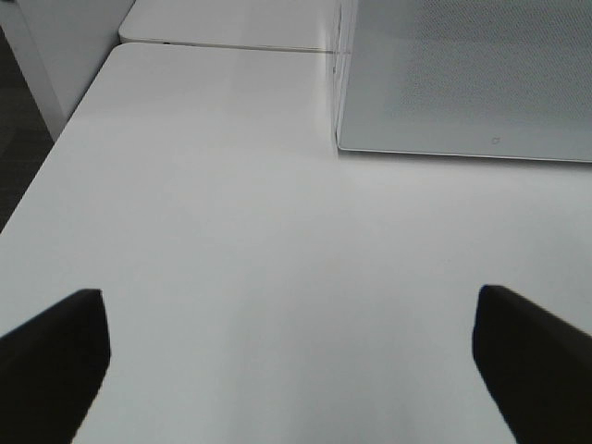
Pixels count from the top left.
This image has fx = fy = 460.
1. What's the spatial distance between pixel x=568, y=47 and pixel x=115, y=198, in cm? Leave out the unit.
45.0
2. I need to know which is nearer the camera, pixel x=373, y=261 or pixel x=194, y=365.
pixel x=194, y=365
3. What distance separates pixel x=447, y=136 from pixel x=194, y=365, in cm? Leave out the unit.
33.3
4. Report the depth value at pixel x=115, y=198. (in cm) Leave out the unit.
47.6
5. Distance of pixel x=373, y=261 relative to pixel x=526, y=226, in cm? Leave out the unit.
16.1
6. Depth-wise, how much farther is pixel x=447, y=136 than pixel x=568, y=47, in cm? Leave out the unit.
8.2
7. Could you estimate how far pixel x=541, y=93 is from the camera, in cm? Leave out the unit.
43.7
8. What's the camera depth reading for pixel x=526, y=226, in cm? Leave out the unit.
45.3
